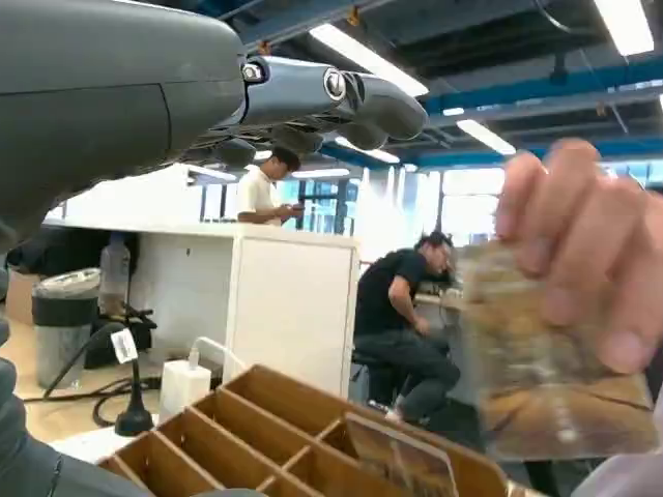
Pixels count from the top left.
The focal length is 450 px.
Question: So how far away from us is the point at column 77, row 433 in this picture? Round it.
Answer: I'd say 49 centimeters.

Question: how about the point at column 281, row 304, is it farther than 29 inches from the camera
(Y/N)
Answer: N

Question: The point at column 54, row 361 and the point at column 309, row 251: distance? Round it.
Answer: Roughly 39 centimeters in a straight line.

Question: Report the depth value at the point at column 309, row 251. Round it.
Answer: About 57 centimeters from the camera.

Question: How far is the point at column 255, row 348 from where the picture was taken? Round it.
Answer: The point at column 255, row 348 sits about 52 centimeters away.

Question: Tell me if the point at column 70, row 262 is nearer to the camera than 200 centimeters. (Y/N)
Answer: Y

